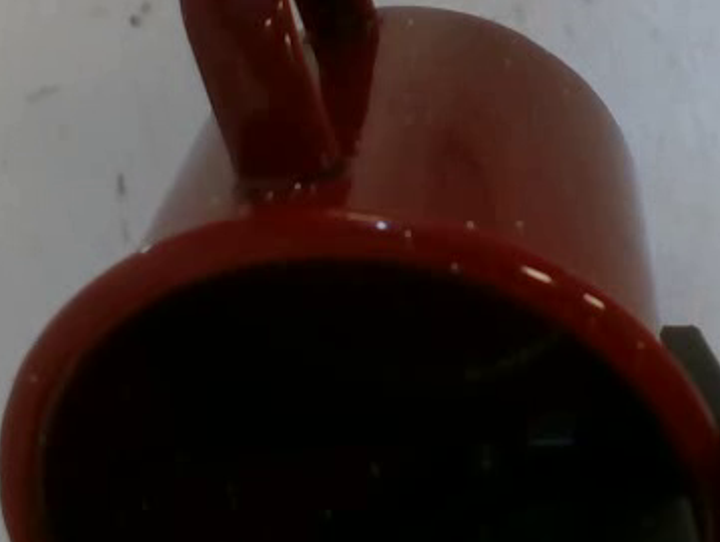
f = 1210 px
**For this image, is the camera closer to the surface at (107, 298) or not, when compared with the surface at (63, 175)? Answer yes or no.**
Yes

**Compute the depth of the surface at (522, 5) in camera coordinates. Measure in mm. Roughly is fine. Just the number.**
271

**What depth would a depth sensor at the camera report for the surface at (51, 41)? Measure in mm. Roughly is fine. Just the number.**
299

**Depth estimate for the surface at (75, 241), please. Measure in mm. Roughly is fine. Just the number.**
293

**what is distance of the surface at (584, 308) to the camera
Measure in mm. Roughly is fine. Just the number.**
126

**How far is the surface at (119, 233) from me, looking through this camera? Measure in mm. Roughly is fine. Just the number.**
290

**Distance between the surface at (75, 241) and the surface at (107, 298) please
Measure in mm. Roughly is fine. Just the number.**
167

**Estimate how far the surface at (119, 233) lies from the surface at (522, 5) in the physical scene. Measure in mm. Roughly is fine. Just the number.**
108

